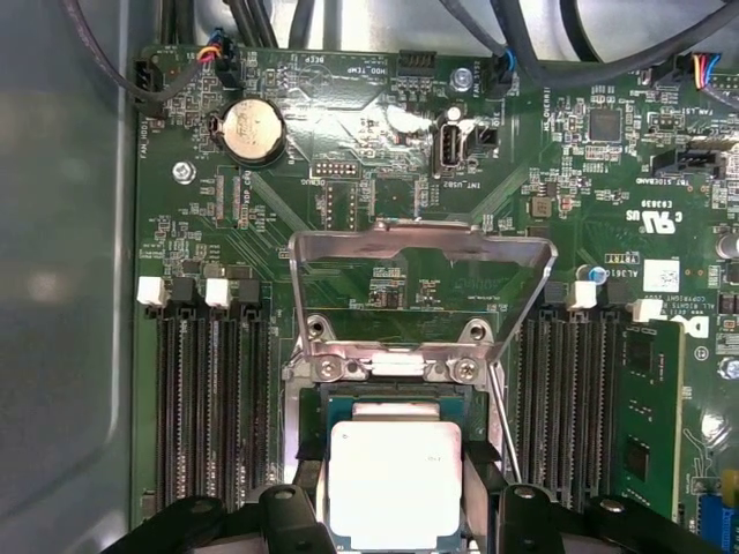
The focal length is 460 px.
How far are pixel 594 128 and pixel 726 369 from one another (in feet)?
0.331

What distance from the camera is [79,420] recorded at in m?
0.133

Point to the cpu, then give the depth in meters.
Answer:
[395, 485], 0.143 meters

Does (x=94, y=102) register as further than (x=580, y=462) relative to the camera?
No

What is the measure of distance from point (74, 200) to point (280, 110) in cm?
7.0

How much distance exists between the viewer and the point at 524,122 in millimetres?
163

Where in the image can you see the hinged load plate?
(415, 239)

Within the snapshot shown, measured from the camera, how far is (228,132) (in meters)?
0.154

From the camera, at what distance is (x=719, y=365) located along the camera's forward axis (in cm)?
16.6

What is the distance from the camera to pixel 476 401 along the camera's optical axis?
16.2 cm

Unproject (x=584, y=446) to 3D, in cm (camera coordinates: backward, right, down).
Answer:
(-16.1, 7.7, 5.8)

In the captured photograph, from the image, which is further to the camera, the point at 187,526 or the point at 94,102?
the point at 94,102

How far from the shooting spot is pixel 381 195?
0.162 meters

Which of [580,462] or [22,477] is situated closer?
[22,477]

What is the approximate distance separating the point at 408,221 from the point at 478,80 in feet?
0.185

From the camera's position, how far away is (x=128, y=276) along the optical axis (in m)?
0.157

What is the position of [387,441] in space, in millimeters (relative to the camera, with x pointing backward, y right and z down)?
(-142, 6, 49)

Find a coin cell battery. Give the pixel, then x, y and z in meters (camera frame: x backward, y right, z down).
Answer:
[251,128], at (-0.154, -0.040, -0.052)

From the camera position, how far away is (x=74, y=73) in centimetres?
12.7

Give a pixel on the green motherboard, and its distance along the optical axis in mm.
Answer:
[381, 150], 161 mm

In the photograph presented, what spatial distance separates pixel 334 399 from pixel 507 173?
0.099m
